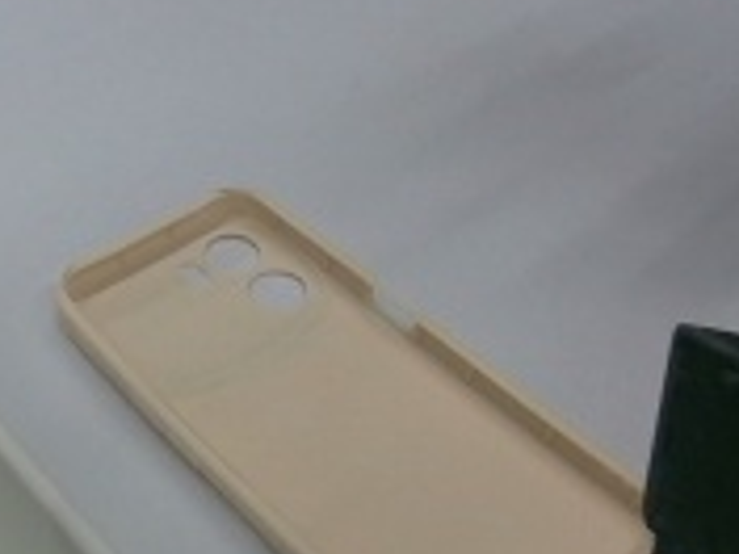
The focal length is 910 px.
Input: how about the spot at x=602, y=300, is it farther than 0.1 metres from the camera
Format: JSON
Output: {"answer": true}
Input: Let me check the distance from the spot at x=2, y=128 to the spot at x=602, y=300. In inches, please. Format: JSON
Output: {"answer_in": 9}
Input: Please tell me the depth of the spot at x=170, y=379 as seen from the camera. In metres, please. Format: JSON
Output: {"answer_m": 0.25}
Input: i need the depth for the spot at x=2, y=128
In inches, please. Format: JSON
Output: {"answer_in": 13}
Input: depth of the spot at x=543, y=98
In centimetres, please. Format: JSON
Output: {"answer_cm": 39}
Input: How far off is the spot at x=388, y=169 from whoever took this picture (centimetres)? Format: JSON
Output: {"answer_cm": 34}
